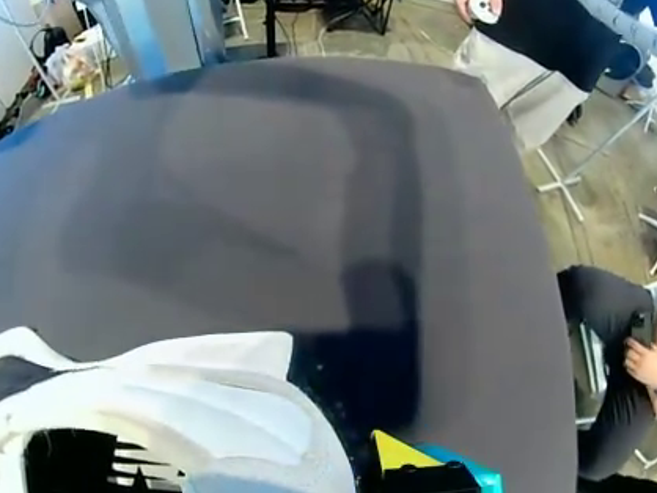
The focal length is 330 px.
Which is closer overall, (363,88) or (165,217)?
(165,217)

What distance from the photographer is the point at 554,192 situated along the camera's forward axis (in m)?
1.50

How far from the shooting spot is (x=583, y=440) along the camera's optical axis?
578 millimetres

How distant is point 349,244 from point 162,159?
0.31 metres

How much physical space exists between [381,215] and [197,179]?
0.26 metres

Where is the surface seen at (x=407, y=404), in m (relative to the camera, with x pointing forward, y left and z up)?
(0.335, -0.089, -0.175)

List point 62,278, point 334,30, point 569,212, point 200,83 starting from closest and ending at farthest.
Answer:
point 62,278
point 200,83
point 569,212
point 334,30

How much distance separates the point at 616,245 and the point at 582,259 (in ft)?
1.35

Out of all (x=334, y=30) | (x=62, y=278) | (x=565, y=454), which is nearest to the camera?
(x=565, y=454)

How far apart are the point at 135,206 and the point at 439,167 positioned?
443mm

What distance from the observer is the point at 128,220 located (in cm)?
40.8

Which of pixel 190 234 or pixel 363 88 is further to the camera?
pixel 363 88

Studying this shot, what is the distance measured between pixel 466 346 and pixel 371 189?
23.8 cm

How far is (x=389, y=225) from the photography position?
1.391 ft

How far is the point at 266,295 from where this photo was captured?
37.7 cm

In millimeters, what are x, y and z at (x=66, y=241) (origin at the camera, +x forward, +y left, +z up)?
(392, 397, 30)

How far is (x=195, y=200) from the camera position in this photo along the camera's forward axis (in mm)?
424

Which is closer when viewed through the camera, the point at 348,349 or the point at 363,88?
the point at 348,349

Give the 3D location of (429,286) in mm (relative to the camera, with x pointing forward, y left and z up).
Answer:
(394, -125, -47)

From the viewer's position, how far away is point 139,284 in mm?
372

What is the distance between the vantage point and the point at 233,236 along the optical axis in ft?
1.33

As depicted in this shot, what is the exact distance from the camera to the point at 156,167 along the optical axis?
445 millimetres

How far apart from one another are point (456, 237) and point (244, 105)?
0.39 m
